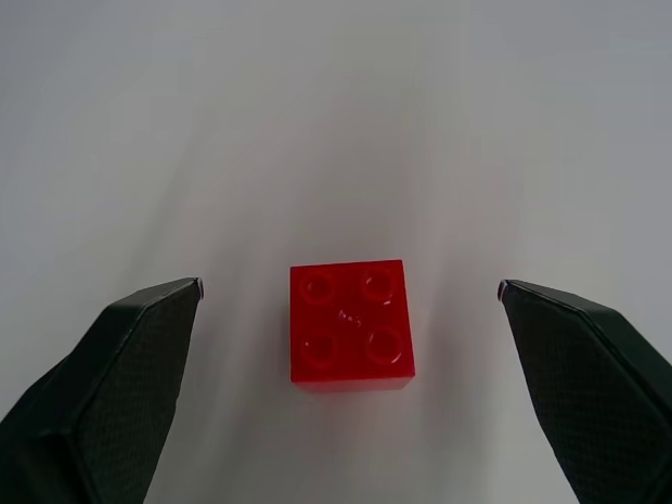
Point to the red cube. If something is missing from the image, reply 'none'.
(351, 325)
